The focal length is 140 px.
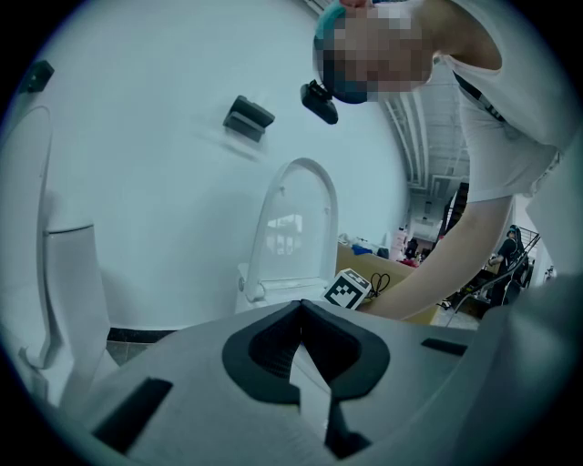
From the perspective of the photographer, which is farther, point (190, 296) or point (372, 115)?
point (372, 115)

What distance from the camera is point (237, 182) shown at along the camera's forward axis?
507 mm

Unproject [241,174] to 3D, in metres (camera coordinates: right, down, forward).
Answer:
(-0.216, -0.239, 0.511)

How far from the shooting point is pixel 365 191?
4.090ft

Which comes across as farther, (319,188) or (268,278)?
(319,188)

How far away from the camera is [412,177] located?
2.59m

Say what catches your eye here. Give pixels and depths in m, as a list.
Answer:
- raised lid [296, 218]: 0.515 m

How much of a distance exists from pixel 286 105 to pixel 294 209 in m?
0.56

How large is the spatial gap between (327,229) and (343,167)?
0.60m

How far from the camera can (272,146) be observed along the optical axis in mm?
567

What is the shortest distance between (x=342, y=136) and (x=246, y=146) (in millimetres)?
738

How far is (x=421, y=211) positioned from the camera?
3.35 m

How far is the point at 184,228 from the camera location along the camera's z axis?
0.42 metres

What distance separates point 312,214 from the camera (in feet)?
1.86

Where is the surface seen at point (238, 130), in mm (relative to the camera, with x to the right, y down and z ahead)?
(-227, -410, 450)

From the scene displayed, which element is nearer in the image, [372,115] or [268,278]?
[268,278]

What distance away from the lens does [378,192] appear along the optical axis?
1.48 meters

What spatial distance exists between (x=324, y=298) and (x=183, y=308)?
1.981 ft
